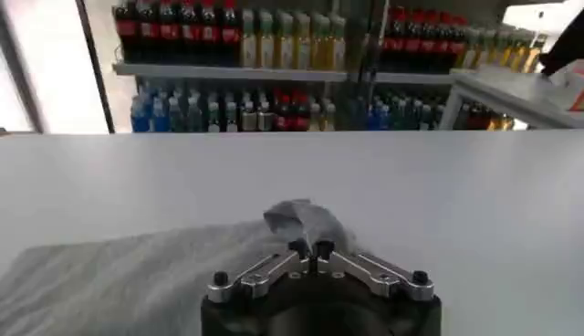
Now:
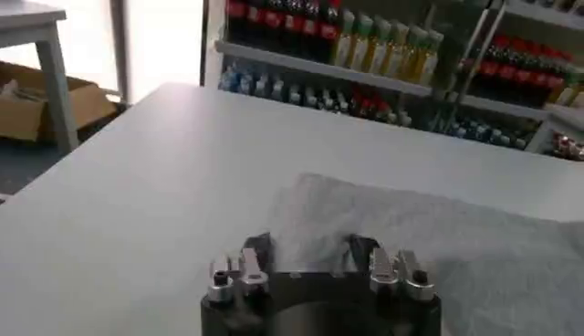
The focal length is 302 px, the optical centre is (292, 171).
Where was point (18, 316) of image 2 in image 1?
out of view
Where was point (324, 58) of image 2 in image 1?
[233, 63]
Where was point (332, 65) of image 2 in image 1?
[243, 67]
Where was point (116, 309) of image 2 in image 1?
out of view
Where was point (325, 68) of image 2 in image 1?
[237, 71]
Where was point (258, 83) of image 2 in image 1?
[171, 100]
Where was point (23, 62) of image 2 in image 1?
out of view
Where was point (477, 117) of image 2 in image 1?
[398, 90]
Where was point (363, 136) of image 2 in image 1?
[229, 154]
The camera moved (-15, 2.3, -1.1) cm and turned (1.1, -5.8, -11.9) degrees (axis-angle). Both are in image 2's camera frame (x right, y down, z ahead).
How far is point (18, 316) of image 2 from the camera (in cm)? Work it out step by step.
Same point in image 1: out of view, so can't triangulate
Estimated depth ≈ 15.4 cm
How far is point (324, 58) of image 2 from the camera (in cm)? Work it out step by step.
Same point in image 1: (233, 63)
Lens distortion: small
With the camera's turn undone = (233, 63) rotated by (-1.1, 5.8, 11.9) degrees = (287, 64)
Shift in x = 287 − 324 = -37 px
Pixels from centre = 287 − 292 = -5 px
Depth = (focal length × move right − pixels from centre × move ahead) ÷ shift = (302 × (-15) − (-5) × (-1.1)) ÷ (-37) = (-4530 − 5.5) ÷ (-37) = -4535.5 ÷ (-37) = 122.6 cm
